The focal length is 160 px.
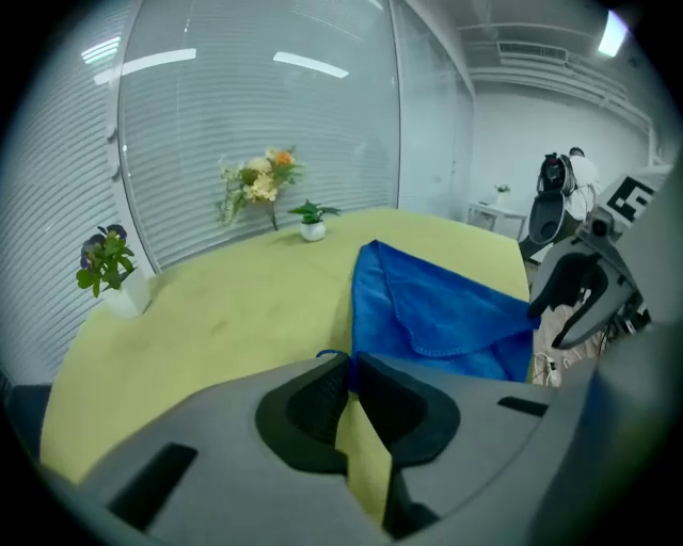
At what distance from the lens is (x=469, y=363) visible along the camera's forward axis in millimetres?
118

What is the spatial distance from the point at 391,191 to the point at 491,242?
58.0cm

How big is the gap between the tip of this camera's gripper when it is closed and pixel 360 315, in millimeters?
63

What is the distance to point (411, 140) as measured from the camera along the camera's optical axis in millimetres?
735

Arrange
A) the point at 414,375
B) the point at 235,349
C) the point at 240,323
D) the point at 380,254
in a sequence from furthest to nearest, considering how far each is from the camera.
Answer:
the point at 380,254 → the point at 240,323 → the point at 235,349 → the point at 414,375

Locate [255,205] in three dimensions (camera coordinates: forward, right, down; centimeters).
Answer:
(40.5, -26.0, -19.2)

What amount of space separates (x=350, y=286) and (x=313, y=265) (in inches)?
3.52

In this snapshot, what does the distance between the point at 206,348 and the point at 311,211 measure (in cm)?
30.5

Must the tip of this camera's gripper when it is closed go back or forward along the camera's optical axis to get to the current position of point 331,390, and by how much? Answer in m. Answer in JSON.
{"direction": "back", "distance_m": 0.034}

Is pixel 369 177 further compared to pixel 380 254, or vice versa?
pixel 369 177

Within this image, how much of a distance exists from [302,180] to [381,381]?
56.6 centimetres

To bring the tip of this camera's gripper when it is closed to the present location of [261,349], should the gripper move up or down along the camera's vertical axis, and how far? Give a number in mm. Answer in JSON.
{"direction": "down", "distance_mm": 22}

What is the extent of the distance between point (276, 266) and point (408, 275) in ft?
0.73

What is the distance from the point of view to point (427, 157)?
0.92 m

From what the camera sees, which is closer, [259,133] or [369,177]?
[259,133]

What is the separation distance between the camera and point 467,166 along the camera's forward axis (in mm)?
1651

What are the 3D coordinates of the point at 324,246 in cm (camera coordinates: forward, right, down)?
(34.2, -4.7, -5.5)

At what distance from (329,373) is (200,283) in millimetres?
304

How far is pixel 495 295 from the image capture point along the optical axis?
172 mm

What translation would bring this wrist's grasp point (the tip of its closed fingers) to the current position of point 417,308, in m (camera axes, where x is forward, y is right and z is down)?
(0.059, 0.071, -0.013)

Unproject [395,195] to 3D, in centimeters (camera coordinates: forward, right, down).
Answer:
(82.8, 27.1, -42.9)

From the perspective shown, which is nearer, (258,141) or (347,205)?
(258,141)

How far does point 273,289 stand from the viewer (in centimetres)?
21.9

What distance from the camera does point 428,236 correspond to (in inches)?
15.41

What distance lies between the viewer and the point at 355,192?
0.65 m

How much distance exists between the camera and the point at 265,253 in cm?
32.6

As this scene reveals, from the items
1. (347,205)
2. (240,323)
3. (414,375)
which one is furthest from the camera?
(347,205)
